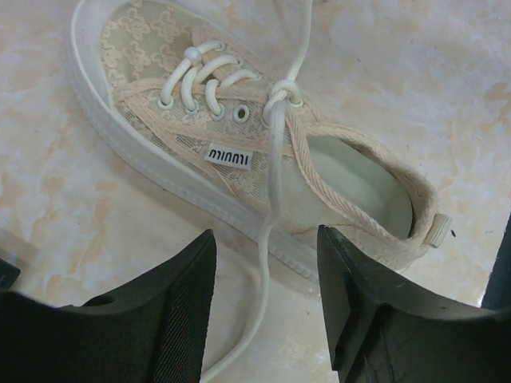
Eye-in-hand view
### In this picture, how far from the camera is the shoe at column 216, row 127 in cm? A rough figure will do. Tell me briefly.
Close to 18 centimetres.

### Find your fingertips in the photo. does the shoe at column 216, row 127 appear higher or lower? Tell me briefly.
In the photo, the shoe at column 216, row 127 appears higher than the fingertips.

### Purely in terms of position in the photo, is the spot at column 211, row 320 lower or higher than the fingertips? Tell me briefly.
The spot at column 211, row 320 is lower in the photo.

